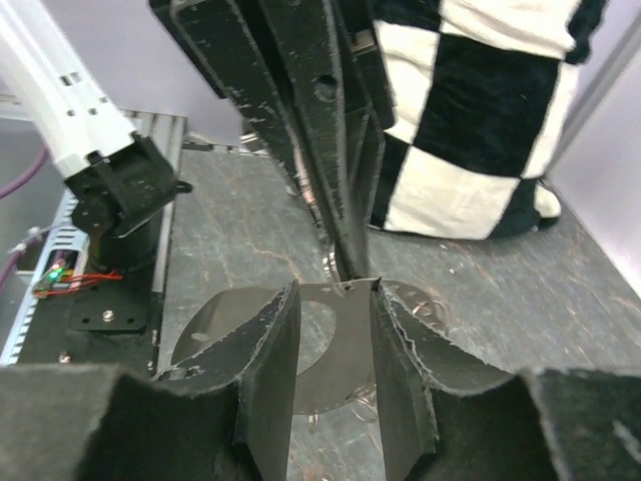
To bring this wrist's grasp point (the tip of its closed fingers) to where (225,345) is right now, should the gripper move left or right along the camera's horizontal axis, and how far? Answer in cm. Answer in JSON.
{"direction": "left", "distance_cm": 2.5}

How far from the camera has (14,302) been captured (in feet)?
1.433

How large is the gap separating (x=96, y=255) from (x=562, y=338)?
0.577 metres

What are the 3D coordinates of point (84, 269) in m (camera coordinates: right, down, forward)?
(-0.251, 0.030, 0.471)

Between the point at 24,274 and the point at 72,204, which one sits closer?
the point at 24,274

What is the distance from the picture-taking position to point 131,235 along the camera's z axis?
44.6 cm

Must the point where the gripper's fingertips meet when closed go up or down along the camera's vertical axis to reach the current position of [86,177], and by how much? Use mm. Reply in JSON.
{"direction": "up", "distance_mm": 71}

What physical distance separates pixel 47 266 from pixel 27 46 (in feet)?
0.742

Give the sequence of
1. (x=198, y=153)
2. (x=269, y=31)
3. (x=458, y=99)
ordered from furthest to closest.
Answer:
1. (x=198, y=153)
2. (x=458, y=99)
3. (x=269, y=31)

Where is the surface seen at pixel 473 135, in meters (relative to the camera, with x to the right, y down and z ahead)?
(0.190, -0.130, 0.527)

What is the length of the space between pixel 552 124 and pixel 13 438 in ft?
2.027

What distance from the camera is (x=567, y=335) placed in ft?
1.862

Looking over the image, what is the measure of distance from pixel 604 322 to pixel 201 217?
585mm

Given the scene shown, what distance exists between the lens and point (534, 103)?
1.666 feet

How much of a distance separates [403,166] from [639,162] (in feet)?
1.472

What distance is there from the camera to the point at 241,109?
0.162 m

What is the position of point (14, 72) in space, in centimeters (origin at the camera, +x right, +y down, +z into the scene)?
(-24.5, -13.5, 35.6)

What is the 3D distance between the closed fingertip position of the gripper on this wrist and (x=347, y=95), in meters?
0.087

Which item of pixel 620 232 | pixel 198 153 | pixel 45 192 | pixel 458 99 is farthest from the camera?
pixel 620 232

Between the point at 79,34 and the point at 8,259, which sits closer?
the point at 8,259

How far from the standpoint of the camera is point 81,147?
14.64 inches

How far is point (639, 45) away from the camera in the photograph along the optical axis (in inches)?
27.81

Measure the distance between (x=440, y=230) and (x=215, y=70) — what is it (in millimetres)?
514

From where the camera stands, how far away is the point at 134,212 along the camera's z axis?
1.301ft

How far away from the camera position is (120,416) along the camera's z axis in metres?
0.033

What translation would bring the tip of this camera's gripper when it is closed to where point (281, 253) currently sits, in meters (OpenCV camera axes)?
(-0.054, -0.001, 0.411)

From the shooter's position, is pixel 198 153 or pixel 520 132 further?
pixel 198 153
